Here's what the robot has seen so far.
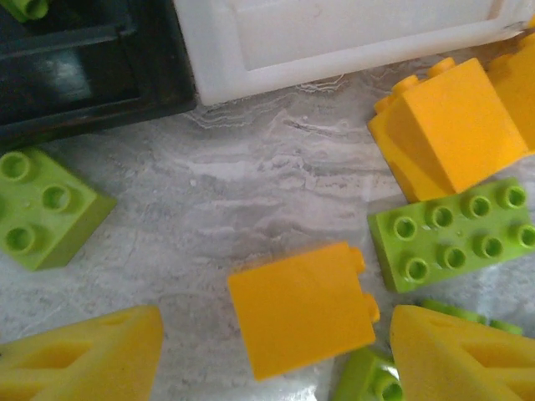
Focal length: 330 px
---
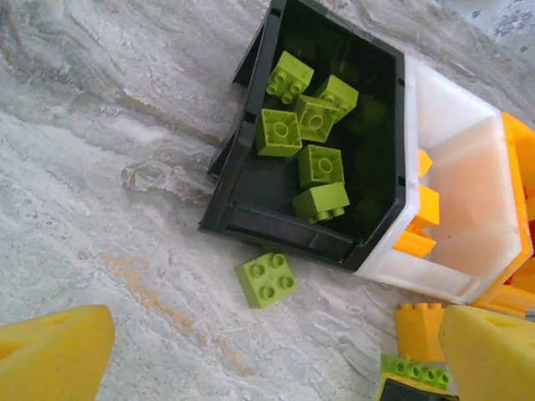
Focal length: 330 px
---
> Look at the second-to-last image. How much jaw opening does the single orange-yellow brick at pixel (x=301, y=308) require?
I'd say 0.039 meters.
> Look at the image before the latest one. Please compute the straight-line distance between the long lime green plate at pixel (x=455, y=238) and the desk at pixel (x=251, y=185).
roughly 0.083 meters
